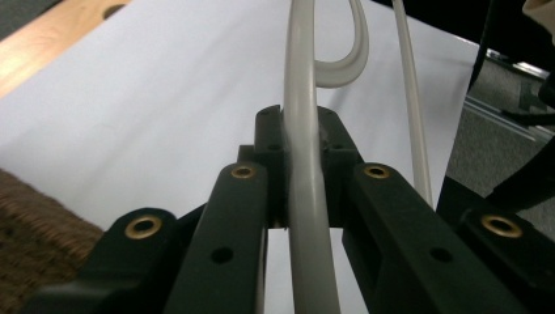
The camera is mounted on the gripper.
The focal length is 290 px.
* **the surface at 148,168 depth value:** 31 cm
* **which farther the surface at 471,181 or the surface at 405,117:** the surface at 471,181
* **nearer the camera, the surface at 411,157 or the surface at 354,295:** the surface at 354,295
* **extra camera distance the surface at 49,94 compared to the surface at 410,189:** 26 cm
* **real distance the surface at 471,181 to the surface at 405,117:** 104 cm
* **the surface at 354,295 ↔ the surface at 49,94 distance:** 41 cm
